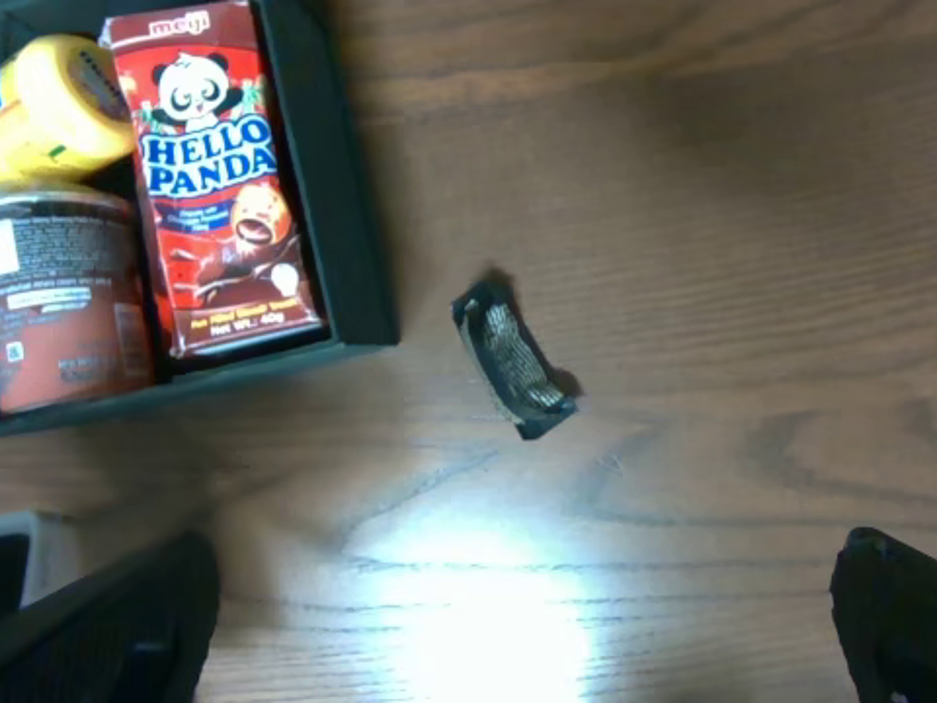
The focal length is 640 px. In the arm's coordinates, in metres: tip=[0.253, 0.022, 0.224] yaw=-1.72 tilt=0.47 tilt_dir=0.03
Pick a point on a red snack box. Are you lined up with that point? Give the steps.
Red snack box: at (211, 188)
Spot straight below the gripper: (567, 432)
Gap right in the picture ~ -0.142 m
Gap up in the picture ~ 0.105 m
Picture right, in the arm's axes = (cos(yaw), sin(yaw)) = (cos(-1.72), sin(-1.72)) = (-0.149, -0.989)
Picture up, in the arm's axes = (-sin(yaw), cos(yaw)) = (0.989, -0.149)
Move = gap right * picture right + gap up * picture up = -0.142 * (-0.149, -0.989) + 0.105 * (0.989, -0.149) = (0.125, 0.125) m
Goal = tip + move = (0.253, 0.022) + (0.125, 0.125) = (0.378, 0.147) m
Distance to move = sqrt(0.125**2 + 0.125**2) = 0.177 m
Lined up (within 0.02 m)? 0.177 >= 0.02, so no
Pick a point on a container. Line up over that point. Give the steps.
Container: at (358, 215)
Spot straight below the gripper: (567, 432)
Gap right in the picture ~ -0.106 m
Gap up in the picture ~ 0.111 m
Picture right, in the arm's axes = (cos(yaw), sin(yaw)) = (cos(-1.72), sin(-1.72)) = (-0.149, -0.989)
Picture up, in the arm's axes = (-sin(yaw), cos(yaw)) = (0.989, -0.149)
Move = gap right * picture right + gap up * picture up = -0.106 * (-0.149, -0.989) + 0.111 * (0.989, -0.149) = (0.126, 0.088) m
Goal = tip + move = (0.253, 0.022) + (0.126, 0.088) = (0.379, 0.110) m
Distance to move = sqrt(0.126**2 + 0.088**2) = 0.154 m
Lined up already (within 0.02 m)? 0.154 >= 0.02, so no
